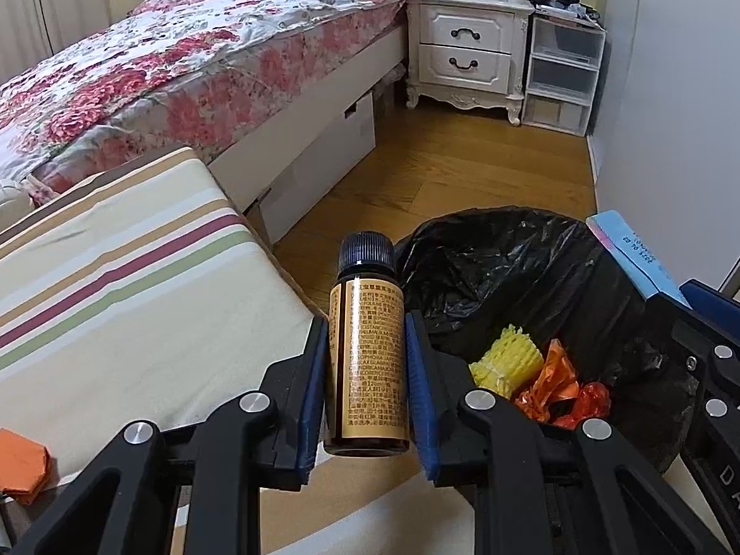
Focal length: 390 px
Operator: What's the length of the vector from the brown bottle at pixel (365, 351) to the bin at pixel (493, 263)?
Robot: 10.5 inches
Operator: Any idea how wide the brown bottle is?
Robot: 0.8 inches
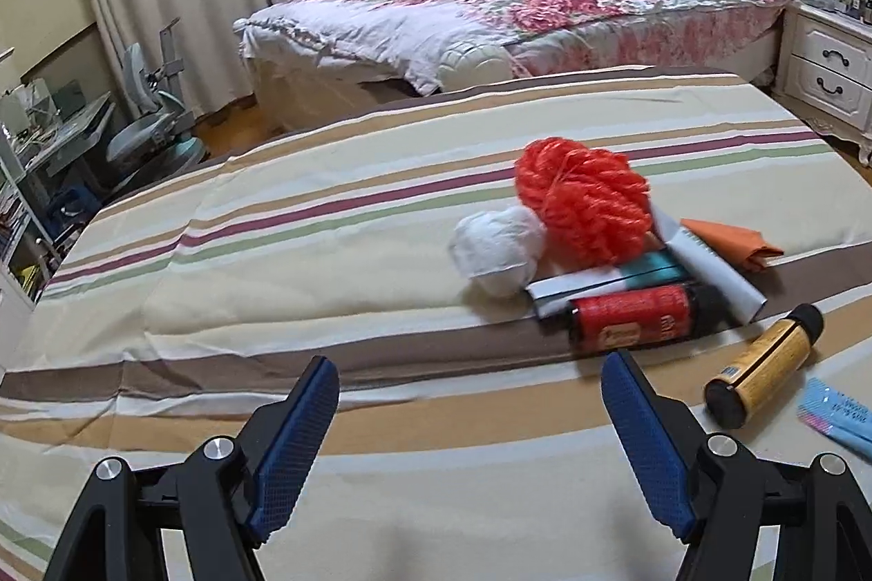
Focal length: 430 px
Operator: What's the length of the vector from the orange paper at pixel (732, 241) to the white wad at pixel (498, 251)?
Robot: 4.7 inches
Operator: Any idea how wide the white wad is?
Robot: 1.6 inches
